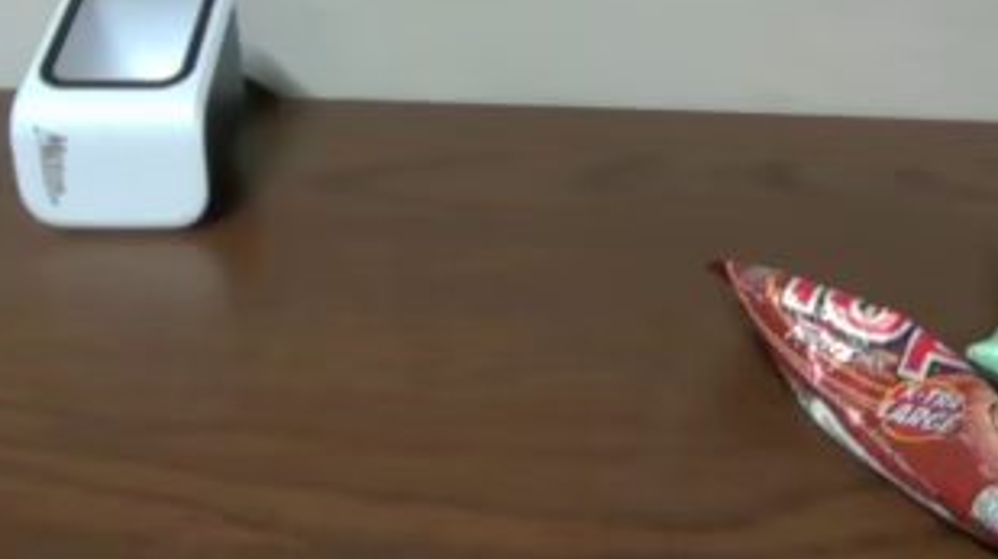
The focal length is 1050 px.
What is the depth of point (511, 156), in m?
0.56
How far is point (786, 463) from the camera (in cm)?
35.5
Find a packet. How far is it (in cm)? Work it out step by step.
Pixel: (889, 389)
Opposite edges: (867, 463), (951, 353)
Size in pixels = √((951 - 867)² + (463 - 353)²) = 138 px
Actual size ≈ 4.6 cm
Distance from the camera = focal length × actual size / size in pixels = 1050 × 4.6 / 138 = 35.0 cm
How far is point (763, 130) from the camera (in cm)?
58.8
